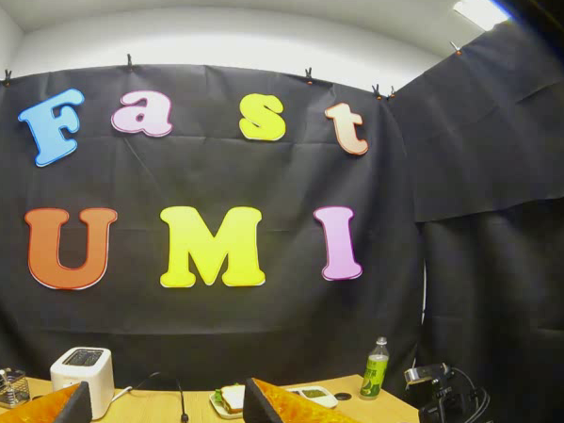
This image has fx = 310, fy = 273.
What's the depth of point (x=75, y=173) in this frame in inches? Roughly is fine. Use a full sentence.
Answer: Seen from the camera, point (x=75, y=173) lies at a depth of 34 in.
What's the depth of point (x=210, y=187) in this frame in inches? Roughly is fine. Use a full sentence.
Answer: Seen from the camera, point (x=210, y=187) lies at a depth of 41 in.
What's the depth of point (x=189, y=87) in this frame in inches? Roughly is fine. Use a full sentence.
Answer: Seen from the camera, point (x=189, y=87) lies at a depth of 46 in.
